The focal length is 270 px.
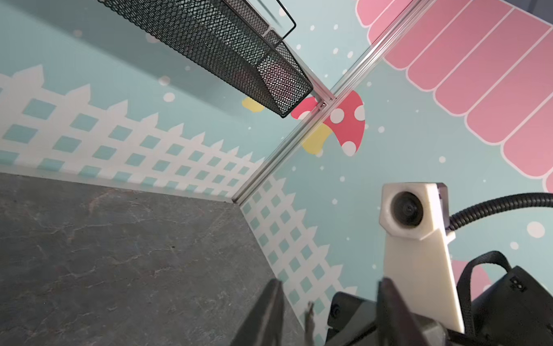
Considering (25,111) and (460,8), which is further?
(460,8)

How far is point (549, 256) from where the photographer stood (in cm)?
48.4

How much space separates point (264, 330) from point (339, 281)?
0.719m

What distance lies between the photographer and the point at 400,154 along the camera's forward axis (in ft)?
2.260

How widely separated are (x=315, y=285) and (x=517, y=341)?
25.03 inches

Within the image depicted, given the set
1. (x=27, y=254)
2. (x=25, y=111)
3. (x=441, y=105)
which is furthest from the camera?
(x=441, y=105)

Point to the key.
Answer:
[310, 322]

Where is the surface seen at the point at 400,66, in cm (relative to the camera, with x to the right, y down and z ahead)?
(36.8, -29.3, 72.4)

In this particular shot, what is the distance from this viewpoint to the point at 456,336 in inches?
5.45

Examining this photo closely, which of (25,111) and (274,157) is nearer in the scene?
(25,111)

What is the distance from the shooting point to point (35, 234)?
468 mm

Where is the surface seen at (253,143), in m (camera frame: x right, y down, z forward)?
(-0.057, -0.084, 0.821)

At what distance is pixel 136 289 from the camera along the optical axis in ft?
1.676

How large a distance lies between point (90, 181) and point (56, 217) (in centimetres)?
10.0

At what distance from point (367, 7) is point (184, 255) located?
2.307ft

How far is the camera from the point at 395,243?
168mm

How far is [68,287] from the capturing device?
45.0 centimetres

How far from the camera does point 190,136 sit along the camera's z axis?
68.4 centimetres
